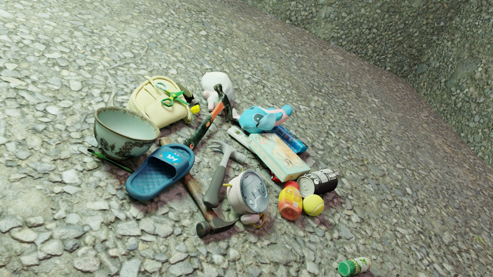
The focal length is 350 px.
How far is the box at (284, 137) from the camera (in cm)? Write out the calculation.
Edge pixels: (271, 129), (306, 150)
True size ≈ 15.3 cm
Size in the image = √((306 − 271)² + (150 − 129)²) = 41 px
Depth = focal length × true size / size in the image = 350 × 15.3 / 41 = 130.6 cm
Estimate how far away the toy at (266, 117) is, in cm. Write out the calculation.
Edge pixels: (232, 116), (292, 113)
True size ≈ 21.4 cm
Size in the image = √((292 − 232)² + (116 − 113)²) = 60 px
Depth = focal length × true size / size in the image = 350 × 21.4 / 60 = 124.8 cm
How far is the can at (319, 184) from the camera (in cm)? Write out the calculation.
Edge pixels: (299, 188), (337, 178)
True size ≈ 13.0 cm
Size in the image = √((337 − 299)² + (188 − 178)²) = 39 px
Depth = focal length × true size / size in the image = 350 × 13.0 / 39 = 116.7 cm
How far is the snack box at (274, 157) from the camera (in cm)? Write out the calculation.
Edge pixels: (251, 133), (296, 179)
True size ≈ 21.3 cm
Size in the image = √((296 − 251)² + (179 − 133)²) = 64 px
Depth = focal length × true size / size in the image = 350 × 21.3 / 64 = 116.5 cm
